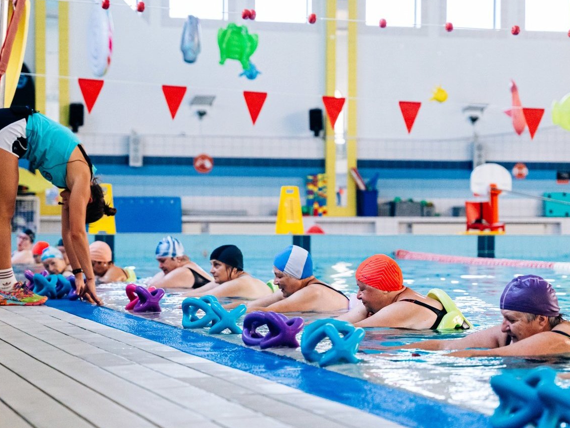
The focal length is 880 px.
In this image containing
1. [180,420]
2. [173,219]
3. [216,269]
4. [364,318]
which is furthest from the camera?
[173,219]

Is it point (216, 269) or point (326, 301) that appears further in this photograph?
point (216, 269)

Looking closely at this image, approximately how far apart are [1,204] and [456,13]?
557 inches

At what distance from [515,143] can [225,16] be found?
20.0 ft

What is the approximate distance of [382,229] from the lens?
52.8 ft

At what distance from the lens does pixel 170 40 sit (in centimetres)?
1634

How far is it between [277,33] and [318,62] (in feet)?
3.15

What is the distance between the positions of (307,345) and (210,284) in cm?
334

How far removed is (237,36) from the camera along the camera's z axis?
1411cm

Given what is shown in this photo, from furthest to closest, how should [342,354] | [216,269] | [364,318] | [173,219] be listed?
[173,219] > [216,269] > [364,318] > [342,354]

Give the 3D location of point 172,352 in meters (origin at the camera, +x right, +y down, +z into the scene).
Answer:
(-0.43, 0.53, 3.34)

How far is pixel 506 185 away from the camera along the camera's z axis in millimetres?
15814

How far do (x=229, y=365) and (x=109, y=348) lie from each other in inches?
21.4

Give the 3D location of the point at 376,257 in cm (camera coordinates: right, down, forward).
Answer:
(48, 23, 461)

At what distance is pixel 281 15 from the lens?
1697 centimetres

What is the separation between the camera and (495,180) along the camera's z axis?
15.7 m

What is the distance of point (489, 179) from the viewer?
15.7 m

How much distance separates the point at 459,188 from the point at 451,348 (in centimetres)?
1344

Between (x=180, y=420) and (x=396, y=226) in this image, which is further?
(x=396, y=226)

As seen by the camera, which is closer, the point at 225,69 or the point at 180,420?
the point at 180,420

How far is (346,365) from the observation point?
327 centimetres

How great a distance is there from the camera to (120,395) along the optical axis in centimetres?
244

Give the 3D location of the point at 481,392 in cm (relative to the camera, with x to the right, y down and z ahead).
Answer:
(63, 57, 279)
